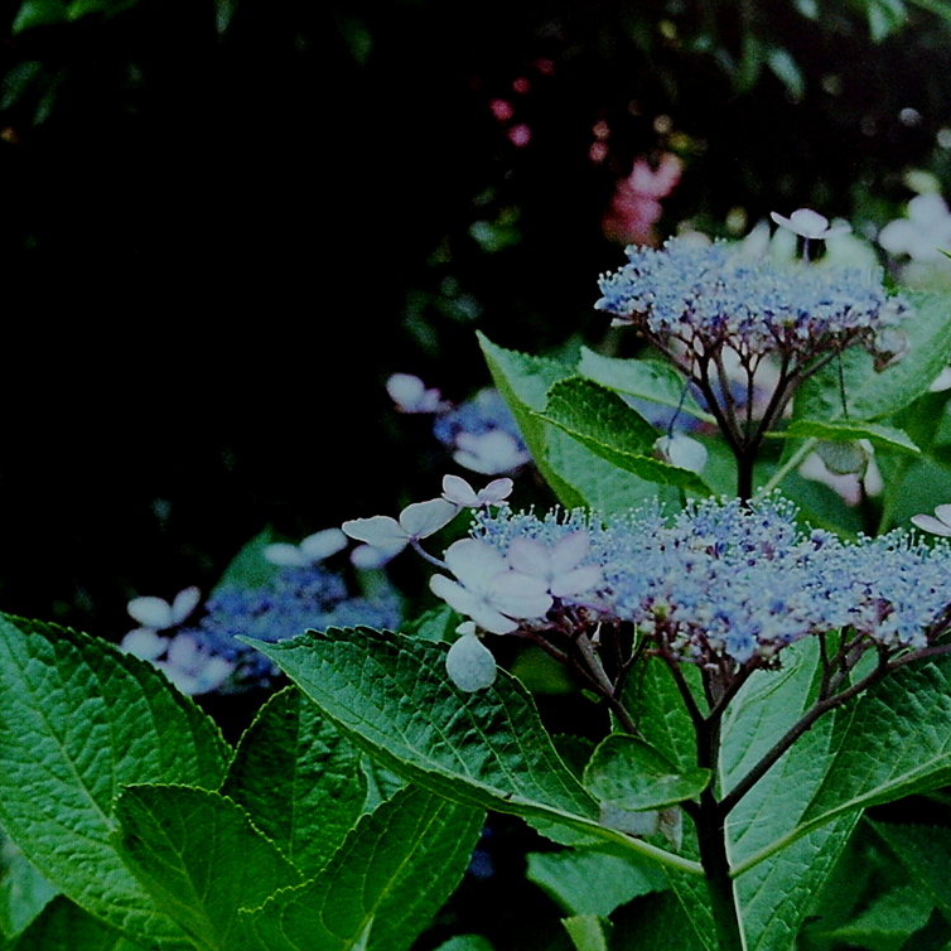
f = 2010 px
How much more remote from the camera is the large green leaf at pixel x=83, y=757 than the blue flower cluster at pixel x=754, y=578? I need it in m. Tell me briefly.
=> About 0.127 m further away.
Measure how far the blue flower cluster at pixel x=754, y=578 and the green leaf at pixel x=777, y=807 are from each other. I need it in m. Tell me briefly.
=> Best guess: 0.093 m.
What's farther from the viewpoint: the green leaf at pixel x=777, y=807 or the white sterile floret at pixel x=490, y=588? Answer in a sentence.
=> The green leaf is further.
